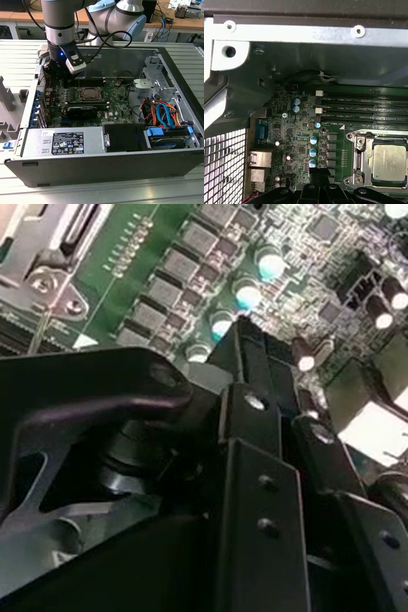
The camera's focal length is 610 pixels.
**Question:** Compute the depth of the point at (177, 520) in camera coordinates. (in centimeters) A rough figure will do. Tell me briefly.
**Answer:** Somewhere near 9 centimetres.

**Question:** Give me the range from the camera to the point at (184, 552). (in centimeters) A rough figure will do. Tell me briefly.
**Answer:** I'd say 8 centimetres.

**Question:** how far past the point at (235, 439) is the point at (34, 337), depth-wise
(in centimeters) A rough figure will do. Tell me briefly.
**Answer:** Something like 11 centimetres.

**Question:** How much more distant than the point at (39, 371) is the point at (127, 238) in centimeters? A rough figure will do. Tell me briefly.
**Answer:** The gap is 10 centimetres.

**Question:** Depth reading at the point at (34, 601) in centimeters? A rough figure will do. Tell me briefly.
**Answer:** Its depth is about 7 centimetres.

